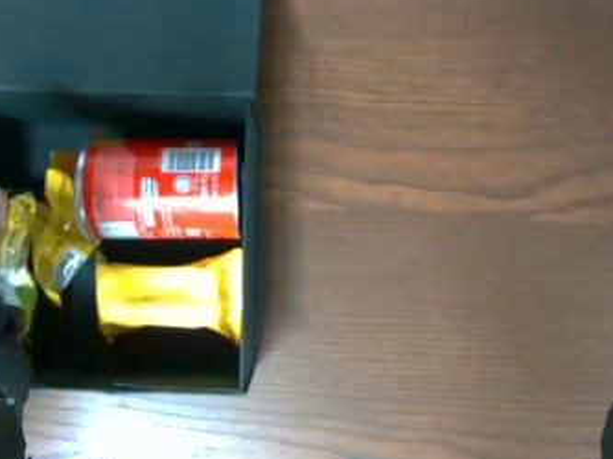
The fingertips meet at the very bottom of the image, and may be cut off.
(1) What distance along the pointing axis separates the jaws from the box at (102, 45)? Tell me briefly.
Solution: Close to 0.32 meters.
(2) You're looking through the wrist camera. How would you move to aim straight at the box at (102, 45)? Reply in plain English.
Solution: 0.13 meters to the left and 0.02 meters up in the gripper's own frame.
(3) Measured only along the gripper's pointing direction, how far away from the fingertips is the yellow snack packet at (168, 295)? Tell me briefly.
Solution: Estimated 0.27 meters.
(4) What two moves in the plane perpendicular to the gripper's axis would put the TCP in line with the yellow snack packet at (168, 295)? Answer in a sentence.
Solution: The sideways and vertical offset from the gripper's axis to the yellow snack packet at (168, 295) is 0.09 meters to the left and 0.14 meters down.
